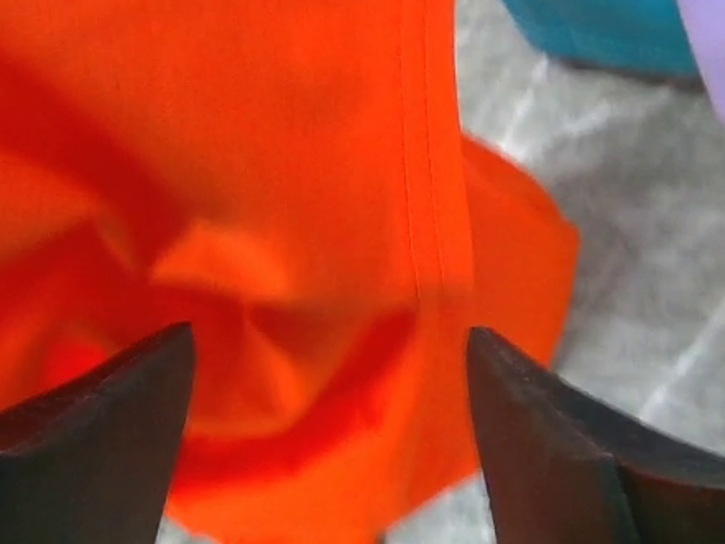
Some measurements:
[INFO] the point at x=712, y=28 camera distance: 0.179 meters
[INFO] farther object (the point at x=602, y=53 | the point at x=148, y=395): The point at x=602, y=53
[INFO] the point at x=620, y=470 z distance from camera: 0.069 meters
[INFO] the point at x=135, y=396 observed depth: 0.109 meters
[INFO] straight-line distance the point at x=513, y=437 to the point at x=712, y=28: 0.140 meters
